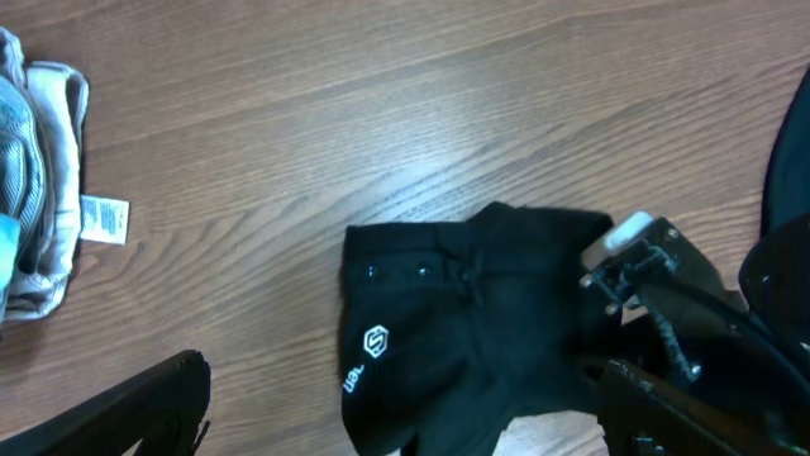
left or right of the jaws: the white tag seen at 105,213 Easy: left.
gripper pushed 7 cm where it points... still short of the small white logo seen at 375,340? Yes.
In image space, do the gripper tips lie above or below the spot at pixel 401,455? The gripper tips appear above the spot at pixel 401,455 in the camera image.
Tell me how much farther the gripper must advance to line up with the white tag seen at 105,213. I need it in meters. Around 0.248 m to go.
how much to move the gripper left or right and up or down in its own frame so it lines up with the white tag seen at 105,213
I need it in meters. To line the gripper up with the white tag seen at 105,213 in its own frame, it should move 0.258 m to the left and 0.070 m down.
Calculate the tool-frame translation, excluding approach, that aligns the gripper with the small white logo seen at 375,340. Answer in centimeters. It's 2.3 cm to the left and 14.0 cm down.
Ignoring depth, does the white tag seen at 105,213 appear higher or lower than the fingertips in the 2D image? In the 2D image, the white tag seen at 105,213 appears higher than the fingertips.
